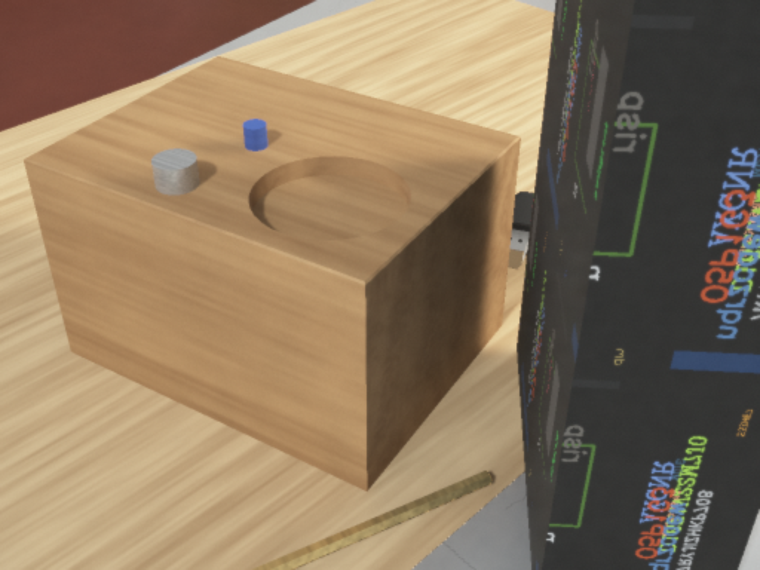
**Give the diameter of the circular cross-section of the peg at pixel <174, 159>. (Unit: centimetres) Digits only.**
1.0

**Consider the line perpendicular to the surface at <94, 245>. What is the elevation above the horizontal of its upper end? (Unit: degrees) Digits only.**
0

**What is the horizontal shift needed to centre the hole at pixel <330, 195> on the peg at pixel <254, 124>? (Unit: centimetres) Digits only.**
3.2

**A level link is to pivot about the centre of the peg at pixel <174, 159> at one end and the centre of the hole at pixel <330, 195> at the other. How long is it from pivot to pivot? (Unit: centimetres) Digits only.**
3.7

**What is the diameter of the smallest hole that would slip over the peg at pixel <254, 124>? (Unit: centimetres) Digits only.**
0.6

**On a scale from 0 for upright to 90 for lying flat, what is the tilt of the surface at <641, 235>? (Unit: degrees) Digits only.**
0

